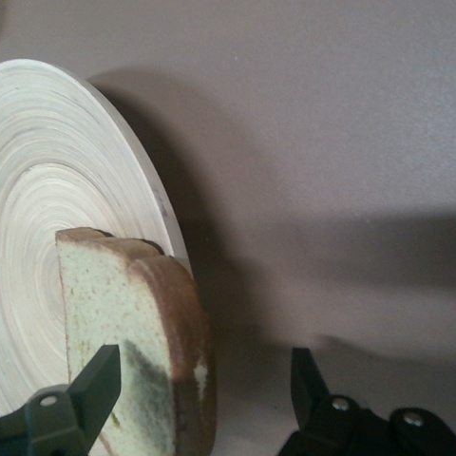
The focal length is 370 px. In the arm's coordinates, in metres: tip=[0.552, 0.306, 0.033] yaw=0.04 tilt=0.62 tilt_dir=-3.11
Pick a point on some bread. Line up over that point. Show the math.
Bread: at (131, 298)
Where the gripper would land: (208, 363)
Offset right in the picture ≈ -0.024 m
Offset up in the picture ≈ 0.031 m
Picture right, in the arm's axes = (cos(yaw), sin(yaw)) = (cos(0.04), sin(0.04)) = (0.999, 0.040)
Picture up, in the arm's axes = (-sin(yaw), cos(yaw)) = (-0.040, 0.999)
Move = offset right × picture right + offset up × picture up = -0.024 × (0.999, 0.040) + 0.031 × (-0.040, 0.999) = (-0.025, 0.030) m
Target = tip + move = (0.552, 0.306) + (-0.025, 0.030) = (0.527, 0.336) m
Distance to move = √((-0.025)² + 0.030²) = 0.039 m
Lined up already (within 0.02 m)? 0.039 ≥ 0.02, so no
